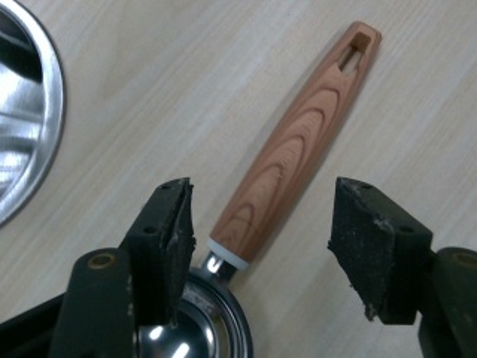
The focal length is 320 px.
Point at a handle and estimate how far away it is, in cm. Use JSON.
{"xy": [282, 170], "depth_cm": 13.7}
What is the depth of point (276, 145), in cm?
14.0
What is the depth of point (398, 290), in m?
0.072
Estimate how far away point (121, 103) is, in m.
0.161
